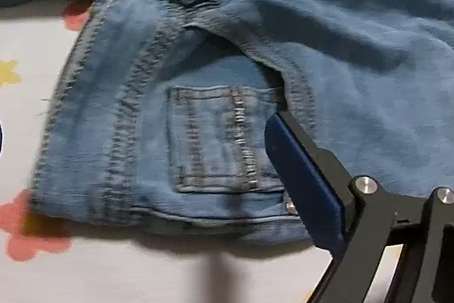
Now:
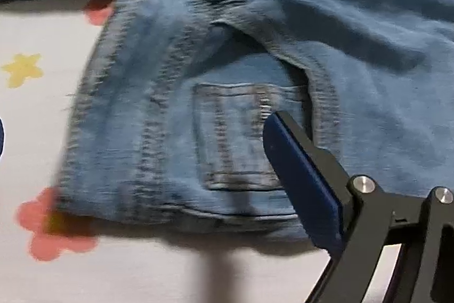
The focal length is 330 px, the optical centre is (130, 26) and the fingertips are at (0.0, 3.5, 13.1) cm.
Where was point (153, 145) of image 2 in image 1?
[123, 148]
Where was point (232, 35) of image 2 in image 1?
[205, 38]
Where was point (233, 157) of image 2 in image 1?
[205, 160]
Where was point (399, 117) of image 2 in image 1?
[381, 116]
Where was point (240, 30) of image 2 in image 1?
[213, 33]
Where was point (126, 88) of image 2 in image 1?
[96, 93]
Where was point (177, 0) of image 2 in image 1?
[149, 4]
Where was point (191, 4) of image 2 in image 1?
[164, 8]
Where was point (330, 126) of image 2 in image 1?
[306, 128]
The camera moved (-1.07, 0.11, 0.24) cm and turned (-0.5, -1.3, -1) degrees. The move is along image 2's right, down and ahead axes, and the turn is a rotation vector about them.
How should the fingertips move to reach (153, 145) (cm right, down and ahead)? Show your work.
Match in image 1: (123, 148)
Lens distortion: small
Without the rotation = (123, 148) rotated by (0.5, 1.3, 1) degrees = (128, 145)
Disparity in x = 128 - 153 = -25 px
Pixels from centre = 128 - 130 = -2 px
Depth = (focal length * move right - pixels from centre * move ahead) / disparity = (330 * (-1.07) - (-2) * 0.24) / (-25) = (-353.1 - (-0.48)) / (-25) = -352.62 / (-25) = 14.1 cm
Right of the camera: about 1.0 cm
Down from the camera: about 5.3 cm
Offset = (right, down, depth) - fingertips = (1.0, 5.3, 14.1) - (0.0, 3.5, 13.1) = (1.0, 1.8, 1.0) cm
Would the fingertips close on that exact spot? no
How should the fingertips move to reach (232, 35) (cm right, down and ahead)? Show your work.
Match in image 1: (205, 38)
Lens distortion: too large to triangulate
Depth: about 18.0 cm
Right of the camera = (x - centre x) * depth / focal length = (232 - 130) * 18.0 / 330 = 5.6 cm
Down from the camera = (y - centre y) * depth / focal length = (35 - 26) * 18.0 / 330 = 0.5 cm
Offset = (right, down, depth) - fingertips = (5.6, 0.5, 18.0) - (0.0, 3.5, 13.1) = (5.6, -3.0, 4.9) cm
Would the fingertips close on that exact spot? no
